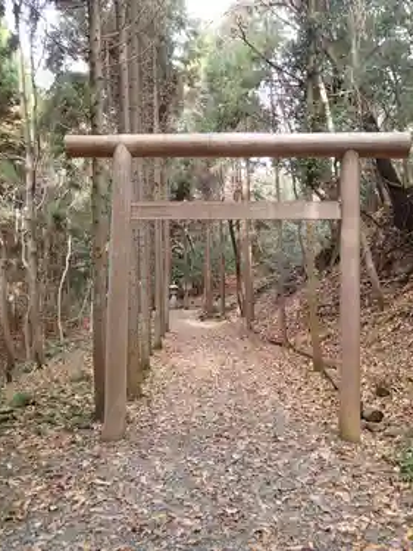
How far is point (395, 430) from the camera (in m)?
6.504
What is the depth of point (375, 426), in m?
6.814
